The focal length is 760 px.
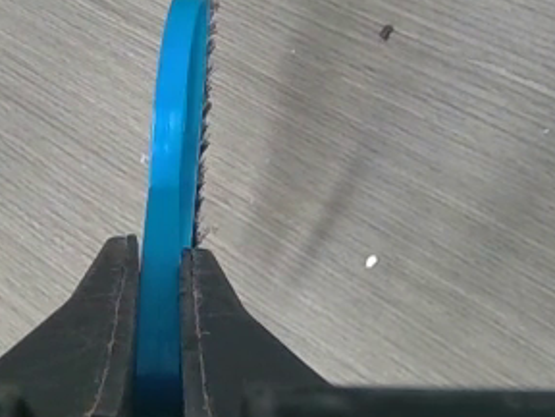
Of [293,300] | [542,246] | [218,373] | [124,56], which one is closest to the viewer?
[218,373]

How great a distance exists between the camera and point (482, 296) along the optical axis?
306 millimetres

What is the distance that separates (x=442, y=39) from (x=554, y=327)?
11.8cm

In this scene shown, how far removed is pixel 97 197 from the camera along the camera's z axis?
0.354 meters

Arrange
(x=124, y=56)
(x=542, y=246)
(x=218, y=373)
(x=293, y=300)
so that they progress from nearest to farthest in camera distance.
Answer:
(x=218, y=373)
(x=542, y=246)
(x=293, y=300)
(x=124, y=56)

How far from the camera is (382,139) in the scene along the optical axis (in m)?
0.317

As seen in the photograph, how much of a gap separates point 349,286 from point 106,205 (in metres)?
0.120

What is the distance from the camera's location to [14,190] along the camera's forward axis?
0.368 m

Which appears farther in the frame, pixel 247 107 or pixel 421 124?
pixel 247 107

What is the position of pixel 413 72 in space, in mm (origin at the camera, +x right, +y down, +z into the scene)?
(54, -56, 314)

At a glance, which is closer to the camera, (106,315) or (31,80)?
(106,315)

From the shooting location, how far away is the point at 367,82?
31.9 cm

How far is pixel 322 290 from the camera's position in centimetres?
32.3

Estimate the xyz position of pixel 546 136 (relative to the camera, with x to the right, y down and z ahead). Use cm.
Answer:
(10.1, -2.8, 30.0)

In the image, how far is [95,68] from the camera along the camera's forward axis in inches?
14.02

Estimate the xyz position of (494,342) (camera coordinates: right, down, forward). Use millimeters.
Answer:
(81, 51, 304)

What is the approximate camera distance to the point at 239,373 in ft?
0.275

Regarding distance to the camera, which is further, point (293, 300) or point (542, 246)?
point (293, 300)

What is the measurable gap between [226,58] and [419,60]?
0.084m

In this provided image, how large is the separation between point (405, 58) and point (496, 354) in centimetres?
12.1

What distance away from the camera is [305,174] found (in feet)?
1.070

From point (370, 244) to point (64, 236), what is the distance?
14.7 cm

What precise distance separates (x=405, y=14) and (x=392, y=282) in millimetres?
110
